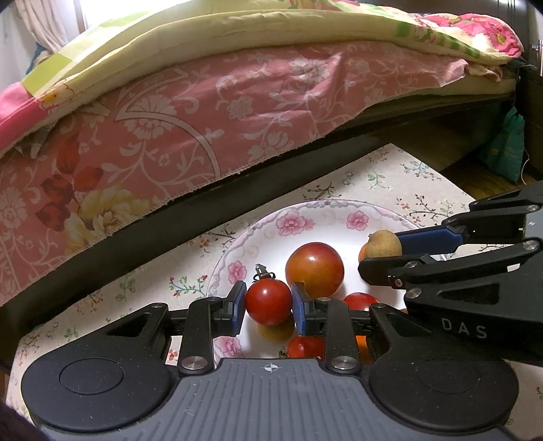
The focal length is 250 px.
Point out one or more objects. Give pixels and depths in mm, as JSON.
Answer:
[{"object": "bed", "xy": [238, 112], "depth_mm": 204}, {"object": "small tomato", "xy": [269, 302], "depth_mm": 131}]

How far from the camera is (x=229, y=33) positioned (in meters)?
0.18

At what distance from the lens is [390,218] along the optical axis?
19.3cm

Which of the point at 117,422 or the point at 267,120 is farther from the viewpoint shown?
the point at 267,120

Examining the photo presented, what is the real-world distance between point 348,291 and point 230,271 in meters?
0.09

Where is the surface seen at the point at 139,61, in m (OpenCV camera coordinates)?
(-0.107, -0.136, 0.153)

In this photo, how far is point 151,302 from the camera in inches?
7.90

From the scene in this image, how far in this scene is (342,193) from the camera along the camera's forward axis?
266 mm

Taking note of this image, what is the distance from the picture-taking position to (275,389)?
0.169 ft

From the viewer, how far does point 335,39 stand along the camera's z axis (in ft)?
0.73

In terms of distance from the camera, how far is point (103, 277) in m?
0.21

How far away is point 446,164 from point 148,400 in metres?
0.62

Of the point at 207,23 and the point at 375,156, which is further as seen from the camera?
the point at 375,156

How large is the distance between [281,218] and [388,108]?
230 millimetres

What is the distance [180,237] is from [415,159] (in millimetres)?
306

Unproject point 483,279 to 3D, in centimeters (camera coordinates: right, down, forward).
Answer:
(7.9, 1.9, 6.9)

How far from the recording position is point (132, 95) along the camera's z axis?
16.7cm

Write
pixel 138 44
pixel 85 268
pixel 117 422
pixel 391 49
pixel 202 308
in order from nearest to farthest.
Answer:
pixel 117 422 → pixel 202 308 → pixel 138 44 → pixel 85 268 → pixel 391 49
